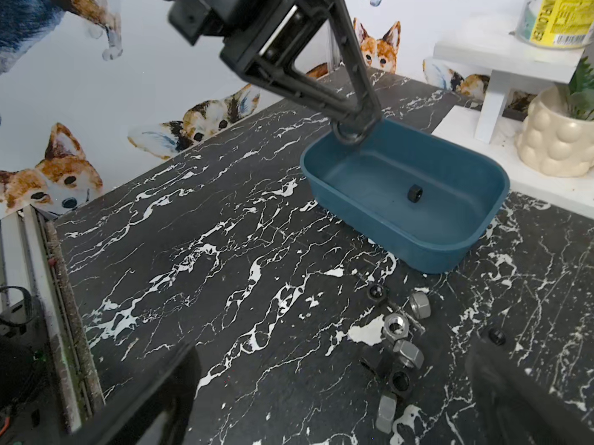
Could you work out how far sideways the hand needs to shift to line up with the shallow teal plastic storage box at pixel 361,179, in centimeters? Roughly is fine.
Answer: Maybe 4 cm right.
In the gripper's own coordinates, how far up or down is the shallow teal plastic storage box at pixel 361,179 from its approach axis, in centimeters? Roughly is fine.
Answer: It's 10 cm down.
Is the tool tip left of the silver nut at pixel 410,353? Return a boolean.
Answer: true
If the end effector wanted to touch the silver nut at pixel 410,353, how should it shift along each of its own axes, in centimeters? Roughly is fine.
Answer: The gripper should go 7 cm right, 14 cm down and 11 cm forward.
